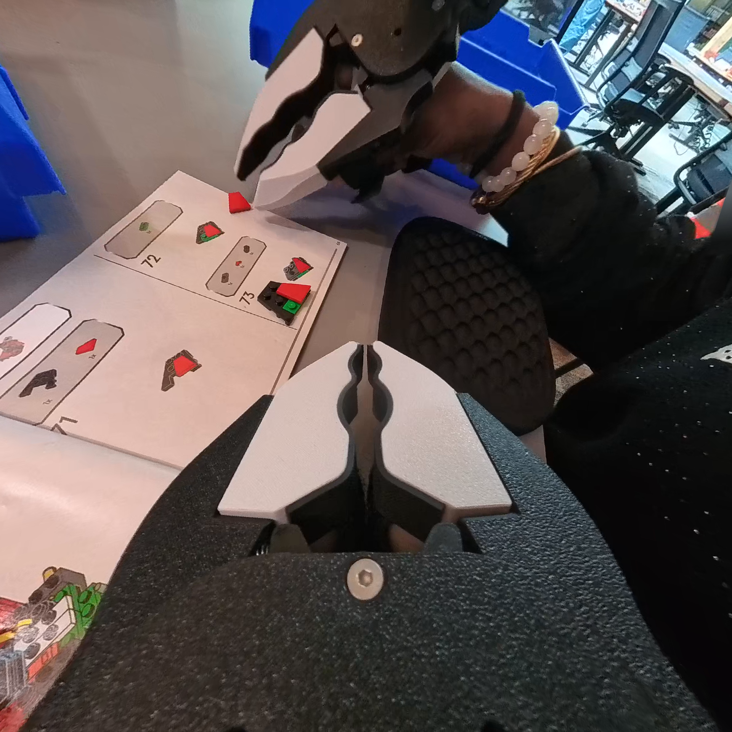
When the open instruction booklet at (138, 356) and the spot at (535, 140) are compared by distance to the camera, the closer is the open instruction booklet at (138, 356).
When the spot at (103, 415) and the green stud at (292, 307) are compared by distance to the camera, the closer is the spot at (103, 415).
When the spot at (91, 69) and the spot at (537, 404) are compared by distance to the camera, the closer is the spot at (537, 404).
